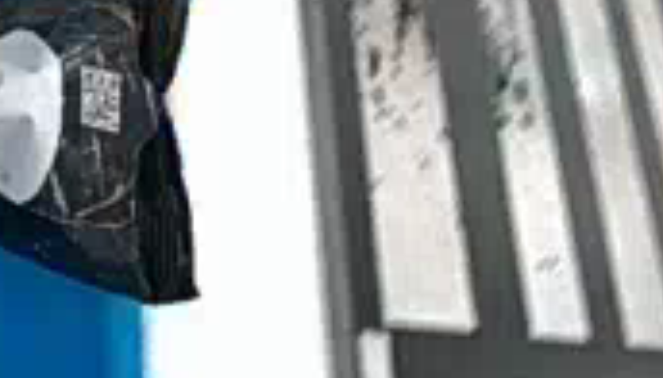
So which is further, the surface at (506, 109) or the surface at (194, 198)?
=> The surface at (506, 109)
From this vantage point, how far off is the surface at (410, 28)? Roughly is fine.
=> 2.3m
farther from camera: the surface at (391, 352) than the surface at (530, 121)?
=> No
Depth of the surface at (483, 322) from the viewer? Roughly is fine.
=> 2.2m
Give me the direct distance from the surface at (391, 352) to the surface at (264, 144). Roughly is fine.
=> 1.5m
